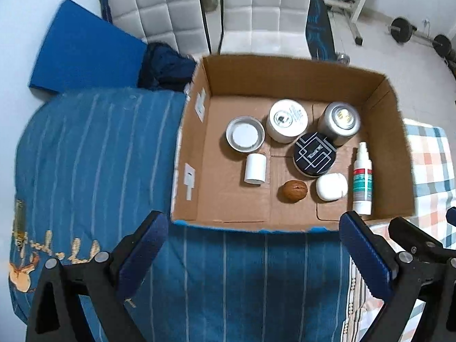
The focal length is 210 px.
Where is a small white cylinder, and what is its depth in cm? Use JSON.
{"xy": [255, 168], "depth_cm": 32.2}
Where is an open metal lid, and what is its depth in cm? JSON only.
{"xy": [245, 134], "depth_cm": 34.2}
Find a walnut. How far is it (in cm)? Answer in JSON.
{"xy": [294, 191], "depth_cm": 31.4}
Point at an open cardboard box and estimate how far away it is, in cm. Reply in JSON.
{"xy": [400, 158], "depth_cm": 27.2}
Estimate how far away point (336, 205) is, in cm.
33.1
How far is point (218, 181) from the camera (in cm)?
34.0
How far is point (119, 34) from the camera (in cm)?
55.1
